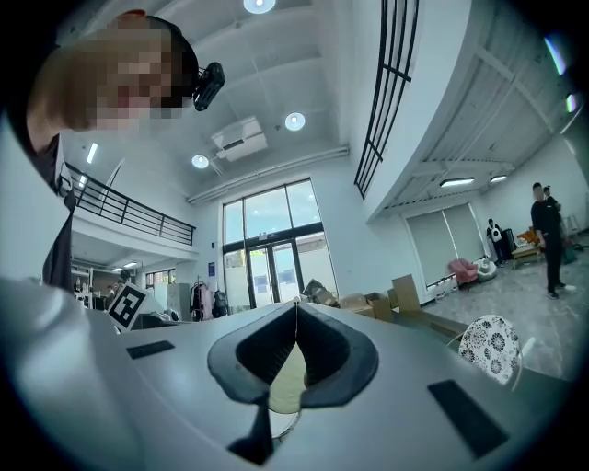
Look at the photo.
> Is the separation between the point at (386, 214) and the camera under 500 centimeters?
yes
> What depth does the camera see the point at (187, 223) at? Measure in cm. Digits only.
437.9
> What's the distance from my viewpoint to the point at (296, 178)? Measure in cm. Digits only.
448.9
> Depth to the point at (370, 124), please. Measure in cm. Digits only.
204.8
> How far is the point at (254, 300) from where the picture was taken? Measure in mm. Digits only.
3916
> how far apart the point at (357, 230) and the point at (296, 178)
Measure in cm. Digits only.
259.1
